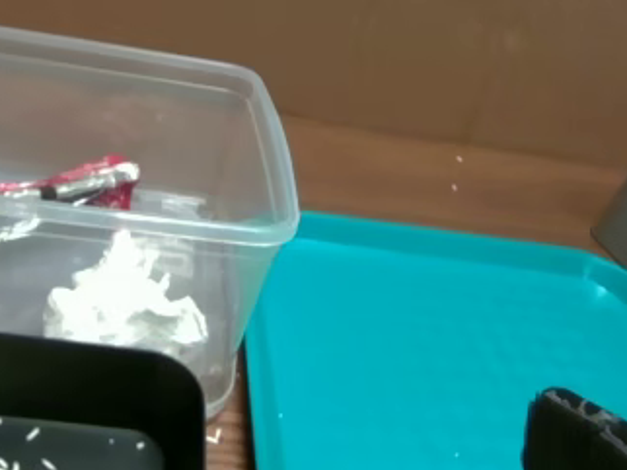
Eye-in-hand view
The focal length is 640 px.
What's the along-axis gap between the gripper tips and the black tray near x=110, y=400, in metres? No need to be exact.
0.14 m
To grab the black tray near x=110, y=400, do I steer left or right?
left
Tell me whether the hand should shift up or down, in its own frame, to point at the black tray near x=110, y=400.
down
